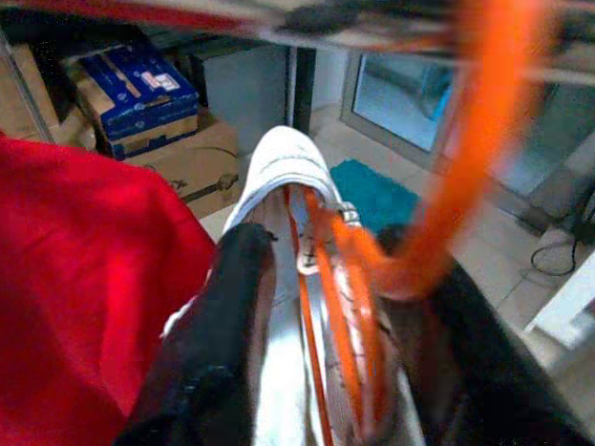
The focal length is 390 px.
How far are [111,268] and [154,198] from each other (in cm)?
5.6

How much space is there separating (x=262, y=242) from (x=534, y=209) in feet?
4.45

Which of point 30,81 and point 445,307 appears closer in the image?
point 445,307

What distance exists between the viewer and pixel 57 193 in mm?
233

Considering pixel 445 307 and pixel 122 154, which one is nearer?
pixel 445 307

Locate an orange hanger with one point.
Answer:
[376,270]

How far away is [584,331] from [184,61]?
1.31m

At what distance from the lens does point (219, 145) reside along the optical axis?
1.11 metres

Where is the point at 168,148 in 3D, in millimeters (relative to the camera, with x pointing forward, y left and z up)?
(1036, 348, 201)

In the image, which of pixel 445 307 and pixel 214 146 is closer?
pixel 445 307

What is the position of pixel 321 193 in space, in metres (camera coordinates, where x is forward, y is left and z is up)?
(0.140, -0.009, 0.011)

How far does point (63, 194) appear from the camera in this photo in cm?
23.5

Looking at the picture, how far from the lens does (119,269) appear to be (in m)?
0.26

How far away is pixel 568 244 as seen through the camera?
1071 mm

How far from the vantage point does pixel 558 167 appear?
1041 mm

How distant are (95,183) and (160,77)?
2.753 ft

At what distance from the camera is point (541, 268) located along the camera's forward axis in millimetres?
1135

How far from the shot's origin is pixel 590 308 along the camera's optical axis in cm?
90.6
